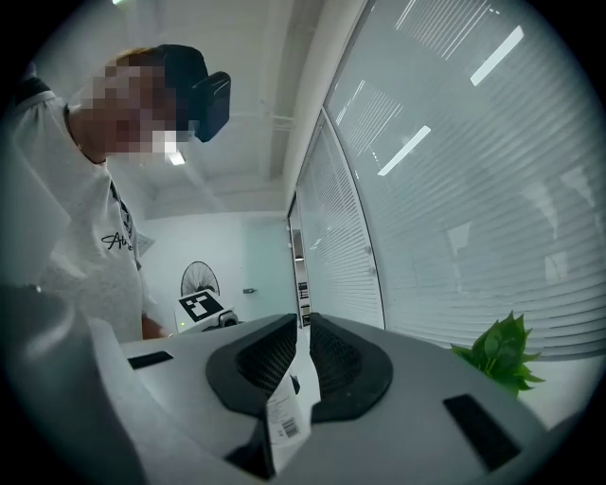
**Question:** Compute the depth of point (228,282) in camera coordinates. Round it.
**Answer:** 2.1 m

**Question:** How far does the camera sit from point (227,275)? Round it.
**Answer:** 2.1 m

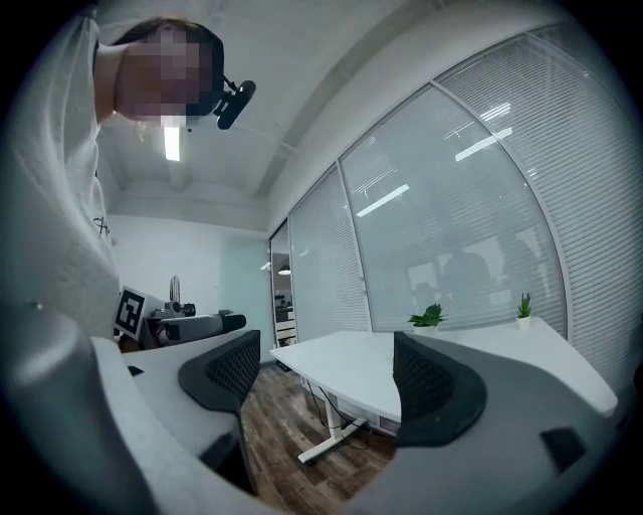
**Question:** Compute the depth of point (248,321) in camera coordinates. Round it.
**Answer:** 2.1 m

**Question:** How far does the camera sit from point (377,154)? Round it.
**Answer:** 1.0 m

